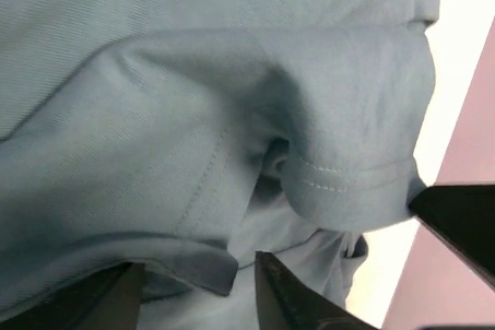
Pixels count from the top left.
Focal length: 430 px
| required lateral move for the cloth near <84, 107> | Left |
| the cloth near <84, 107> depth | 4.2 inches |
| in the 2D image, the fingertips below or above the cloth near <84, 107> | Below |
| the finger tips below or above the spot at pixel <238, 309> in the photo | Above |
